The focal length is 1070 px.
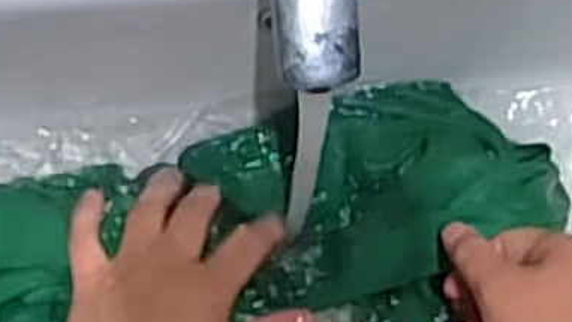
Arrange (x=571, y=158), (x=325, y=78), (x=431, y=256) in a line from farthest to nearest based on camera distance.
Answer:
(x=571, y=158) → (x=431, y=256) → (x=325, y=78)

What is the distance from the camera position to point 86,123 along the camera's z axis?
60.3 centimetres

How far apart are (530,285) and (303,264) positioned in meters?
0.15

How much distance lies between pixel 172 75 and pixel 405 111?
0.13 meters

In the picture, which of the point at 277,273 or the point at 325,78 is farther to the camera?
the point at 277,273

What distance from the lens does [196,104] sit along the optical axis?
60.3 centimetres

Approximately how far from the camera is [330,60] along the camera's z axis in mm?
398

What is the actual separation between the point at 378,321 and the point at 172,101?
0.17 metres

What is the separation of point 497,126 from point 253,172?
144 millimetres

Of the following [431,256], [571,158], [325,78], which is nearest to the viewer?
[325,78]

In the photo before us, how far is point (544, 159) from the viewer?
1.961 feet

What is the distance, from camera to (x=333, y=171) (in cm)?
58.3

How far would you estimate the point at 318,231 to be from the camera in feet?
1.92

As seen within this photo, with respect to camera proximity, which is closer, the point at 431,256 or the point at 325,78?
the point at 325,78

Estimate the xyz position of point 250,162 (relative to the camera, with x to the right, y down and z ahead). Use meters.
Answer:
(-0.019, 0.001, 0.581)

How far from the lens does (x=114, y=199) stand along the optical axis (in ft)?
1.90

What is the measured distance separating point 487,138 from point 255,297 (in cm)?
15.6

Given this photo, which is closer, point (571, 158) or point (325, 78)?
point (325, 78)

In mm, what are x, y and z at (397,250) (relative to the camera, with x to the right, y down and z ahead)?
(59, 47, 563)

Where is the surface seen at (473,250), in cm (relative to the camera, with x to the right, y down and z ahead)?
(8.9, 4.3, 50.3)

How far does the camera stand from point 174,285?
529 millimetres

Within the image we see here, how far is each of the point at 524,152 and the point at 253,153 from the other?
0.15 m

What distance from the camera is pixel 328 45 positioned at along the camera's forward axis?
0.40 meters
